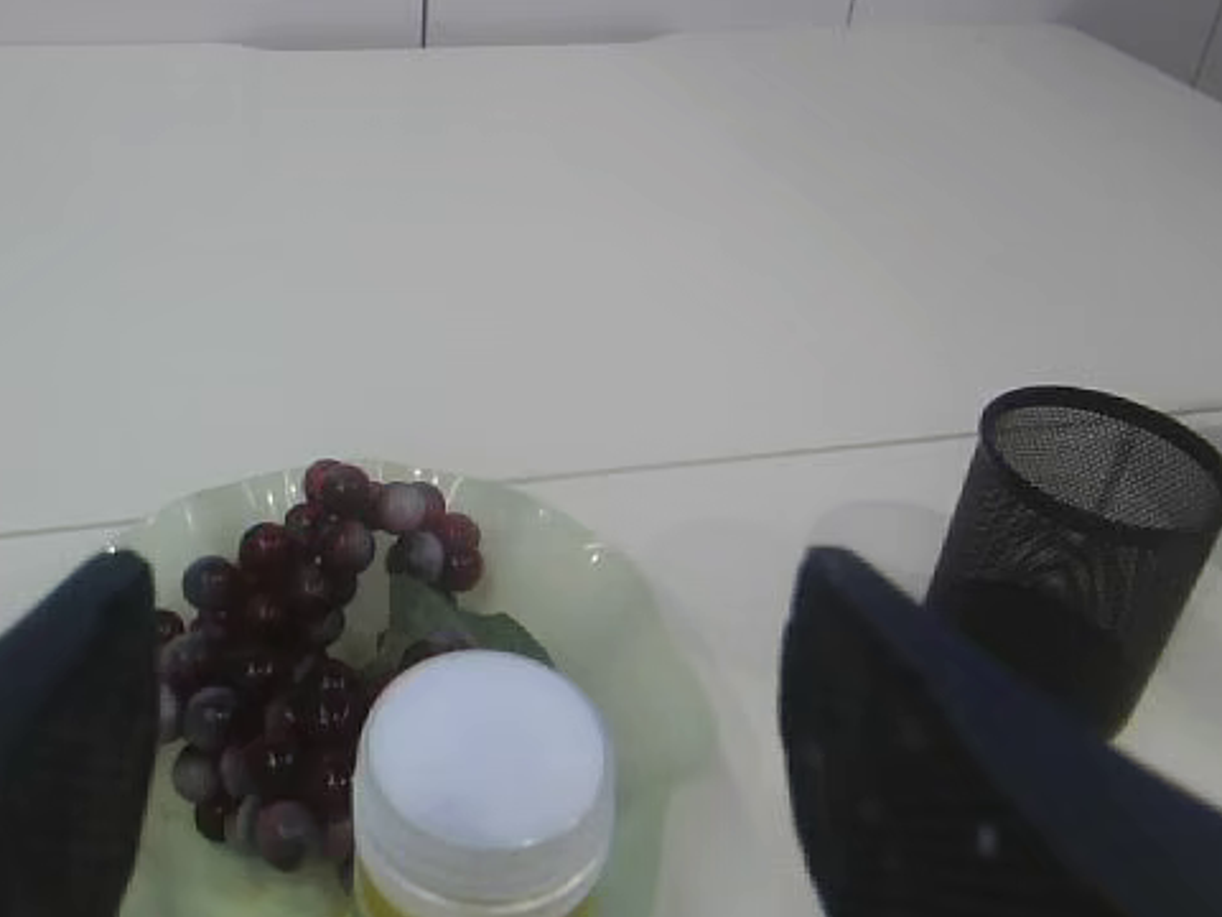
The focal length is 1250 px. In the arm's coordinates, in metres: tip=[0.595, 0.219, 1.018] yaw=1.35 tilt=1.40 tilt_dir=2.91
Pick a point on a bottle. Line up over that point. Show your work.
Bottle: at (482, 765)
Spot straight below the gripper: below the image
Gap right in the image ≈ 0.008 m
Gap up in the image ≈ 0.038 m
Image right, in the arm's axes = (cos(yaw), sin(yaw)) = (cos(1.35), sin(1.35)) = (0.219, 0.976)
Image up, in the arm's axes = (-sin(yaw), cos(yaw)) = (-0.976, 0.219)
Move = gap right × image right + gap up × image up = 0.008 × (0.219, 0.976) + 0.038 × (-0.976, 0.219) = (-0.035, 0.016) m
Target = tip + move = (0.595, 0.219) + (-0.035, 0.016) = (0.560, 0.235) m
Length of the move = √((-0.035)² + 0.016²) = 0.038 m
Already lined up (within 0.02 m)? 0.038 ≥ 0.02, so no
